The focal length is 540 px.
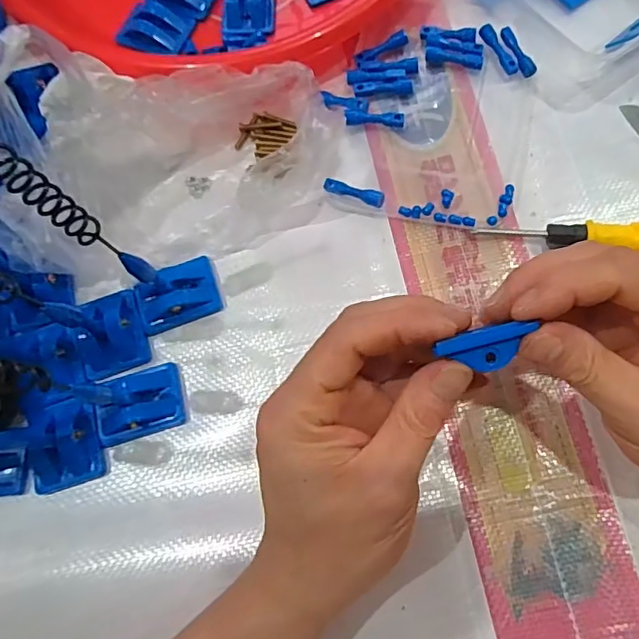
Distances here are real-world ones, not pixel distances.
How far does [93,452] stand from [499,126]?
29.3 cm

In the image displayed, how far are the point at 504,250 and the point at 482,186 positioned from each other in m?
0.044

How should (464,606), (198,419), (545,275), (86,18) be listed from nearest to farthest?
(545,275) → (464,606) → (198,419) → (86,18)

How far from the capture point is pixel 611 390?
0.195 meters

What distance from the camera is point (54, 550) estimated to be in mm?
304

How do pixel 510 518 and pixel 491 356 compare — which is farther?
pixel 510 518

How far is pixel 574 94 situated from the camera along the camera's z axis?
31.6 centimetres

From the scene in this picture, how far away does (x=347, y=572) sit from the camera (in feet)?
0.686

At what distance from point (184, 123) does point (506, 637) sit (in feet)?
1.066

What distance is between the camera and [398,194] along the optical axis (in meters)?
0.319

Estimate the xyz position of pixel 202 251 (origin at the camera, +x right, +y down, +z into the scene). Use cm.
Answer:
(-6.3, -4.1, 33.3)

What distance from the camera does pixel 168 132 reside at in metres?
0.333

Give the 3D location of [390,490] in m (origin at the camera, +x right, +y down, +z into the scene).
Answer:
(0.029, 0.064, 0.206)

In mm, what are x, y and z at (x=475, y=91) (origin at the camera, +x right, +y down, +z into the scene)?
(102, -147, 327)

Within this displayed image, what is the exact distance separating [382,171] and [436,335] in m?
0.157

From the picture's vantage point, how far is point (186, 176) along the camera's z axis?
0.351 meters

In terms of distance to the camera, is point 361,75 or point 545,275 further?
point 361,75

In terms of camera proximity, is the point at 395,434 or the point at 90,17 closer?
the point at 395,434

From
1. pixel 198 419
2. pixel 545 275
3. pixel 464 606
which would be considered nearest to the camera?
pixel 545 275

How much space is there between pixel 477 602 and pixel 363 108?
28.2 centimetres

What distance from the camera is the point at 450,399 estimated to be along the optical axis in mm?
206

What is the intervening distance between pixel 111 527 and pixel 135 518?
0.012 metres

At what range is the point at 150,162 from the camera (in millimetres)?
342
